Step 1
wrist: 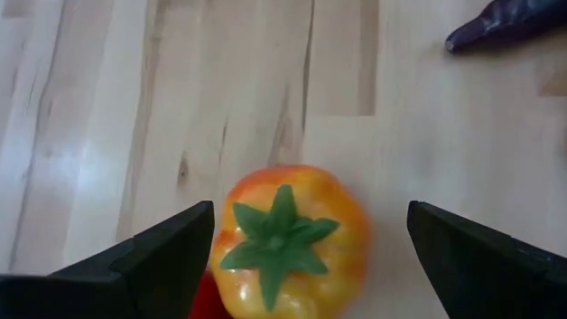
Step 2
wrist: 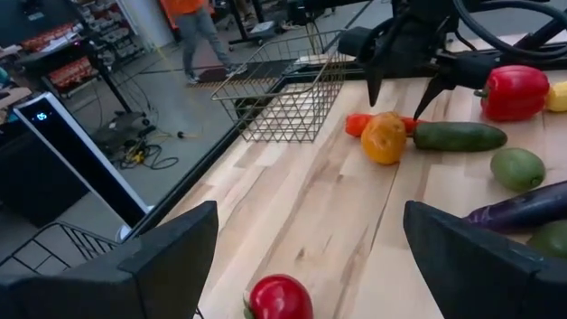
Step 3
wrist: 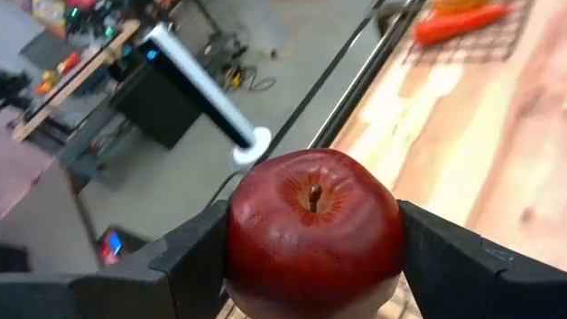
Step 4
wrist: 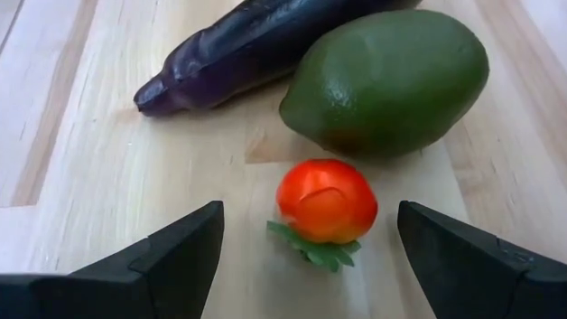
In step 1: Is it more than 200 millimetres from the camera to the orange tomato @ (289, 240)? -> No.
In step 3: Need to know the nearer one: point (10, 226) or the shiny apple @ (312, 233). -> The shiny apple @ (312, 233), by the look of it.
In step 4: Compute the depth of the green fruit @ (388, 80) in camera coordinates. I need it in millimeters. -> Around 90 millimetres.
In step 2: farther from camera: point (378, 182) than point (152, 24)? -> No.
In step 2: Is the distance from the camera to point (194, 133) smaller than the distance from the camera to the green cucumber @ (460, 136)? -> No.
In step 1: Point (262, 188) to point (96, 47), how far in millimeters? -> ~217 millimetres
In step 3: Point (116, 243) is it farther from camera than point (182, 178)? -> No.
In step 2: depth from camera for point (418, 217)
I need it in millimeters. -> Around 96 millimetres.
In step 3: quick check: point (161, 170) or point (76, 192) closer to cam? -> It looks like point (161, 170) is nearer.
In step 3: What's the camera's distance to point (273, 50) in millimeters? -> Depth: 2748 millimetres.
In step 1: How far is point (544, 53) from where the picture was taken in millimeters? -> 162 millimetres from the camera.
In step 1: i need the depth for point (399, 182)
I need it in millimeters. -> Estimated at 169 millimetres.
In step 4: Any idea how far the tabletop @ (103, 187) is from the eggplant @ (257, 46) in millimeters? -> approx 88 millimetres
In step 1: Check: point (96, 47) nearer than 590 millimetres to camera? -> Yes.
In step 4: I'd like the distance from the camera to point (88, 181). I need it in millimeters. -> 125 millimetres or so.
